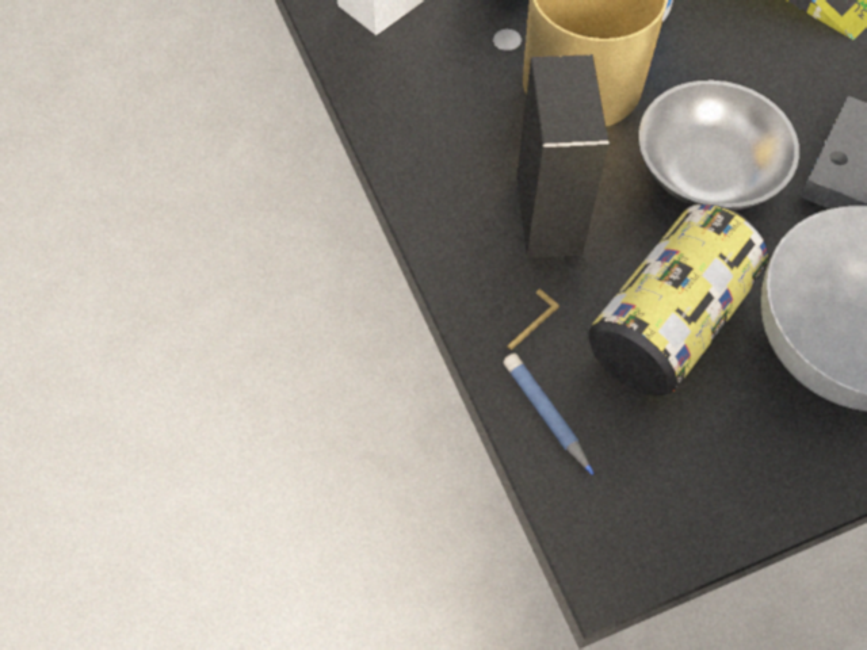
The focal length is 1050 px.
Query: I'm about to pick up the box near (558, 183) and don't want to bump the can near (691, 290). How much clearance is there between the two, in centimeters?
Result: Approx. 4.4 cm
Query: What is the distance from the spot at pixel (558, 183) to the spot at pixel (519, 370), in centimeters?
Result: Approx. 12.5 cm
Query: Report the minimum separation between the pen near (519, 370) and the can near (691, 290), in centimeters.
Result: Approx. 4.1 cm
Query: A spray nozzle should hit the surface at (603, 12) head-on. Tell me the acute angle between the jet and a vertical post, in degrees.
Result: Approx. 89°
